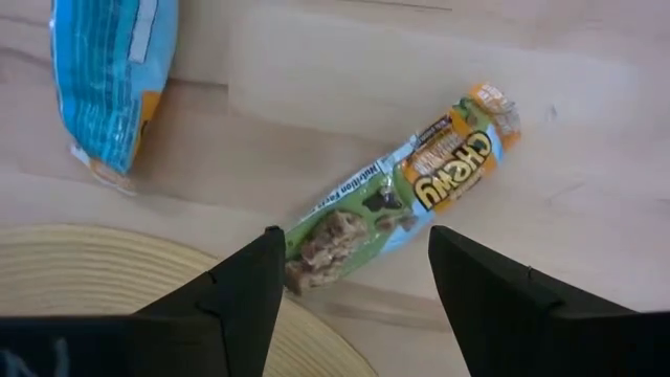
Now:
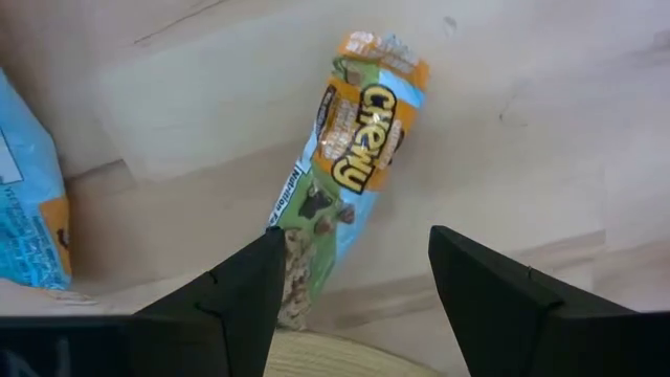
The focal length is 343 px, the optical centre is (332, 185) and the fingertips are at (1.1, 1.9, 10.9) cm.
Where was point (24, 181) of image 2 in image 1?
[143, 66]
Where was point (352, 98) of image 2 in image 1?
[460, 134]
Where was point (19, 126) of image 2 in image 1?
[166, 16]
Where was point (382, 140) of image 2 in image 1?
[465, 178]
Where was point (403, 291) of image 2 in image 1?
[397, 304]
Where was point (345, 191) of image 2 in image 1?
[417, 203]
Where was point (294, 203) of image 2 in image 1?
[361, 193]
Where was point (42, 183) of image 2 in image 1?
[154, 74]
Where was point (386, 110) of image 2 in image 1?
[480, 155]
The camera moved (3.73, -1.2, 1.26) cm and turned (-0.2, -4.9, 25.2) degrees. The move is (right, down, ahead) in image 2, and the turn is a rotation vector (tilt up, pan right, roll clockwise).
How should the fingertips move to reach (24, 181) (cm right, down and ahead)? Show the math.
In image 1: (143, 66)
Lens distortion: small
Corrected for the turn = (143, 66) rotated by (0.2, 4.9, -25.2) degrees = (148, 152)
Shift in x = 148 - 24 = 124 px
Pixels from centre = 148 - 332 = -184 px
Depth = (focal length * move right - pixels from centre * move ahead) / shift = (343 * 3.73 - (-184) * 1.26) / 124 = (1279.39 - (-231.84)) / 124 = 1511.23 / 124 = 12.2 cm
Right of the camera: about -11.1 cm
Down from the camera: about -0.1 cm
From the fingertips = (right, down, depth) - fingertips = (-11.1, -0.1, 12.2) - (1.1, 1.9, 10.9) = (-12.2, -2.0, 1.3) cm
Between the fingers? no
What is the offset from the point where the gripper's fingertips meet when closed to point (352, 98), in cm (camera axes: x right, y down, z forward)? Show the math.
In image 1: (460, 134)
Lens distortion: small
Corrected for the turn = (460, 134) rotated by (0.2, 4.9, -25.2) degrees = (458, 73)
Shift in x = 458 - 352 = 106 px
Pixels from centre = 458 - 332 = 126 px
Depth = (focal length * move right - pixels from centre * move ahead) / shift = (343 * 3.73 - 126 * 1.26) / 106 = (1279.39 - 158.76) / 106 = 1120.63 / 106 = 10.6 cm
Right of the camera = (x - centre x) * depth / focal length = (352 - 332) * 10.6 / 343 = 0.6 cm
Down from the camera = (y - centre y) * depth / focal length = (98 - 185) * 10.6 / 343 = -2.7 cm
From the fingertips = (right, down, depth) - fingertips = (0.6, -2.7, 10.6) - (1.1, 1.9, 10.9) = (-0.5, -4.6, -0.3) cm
Between the fingers? no
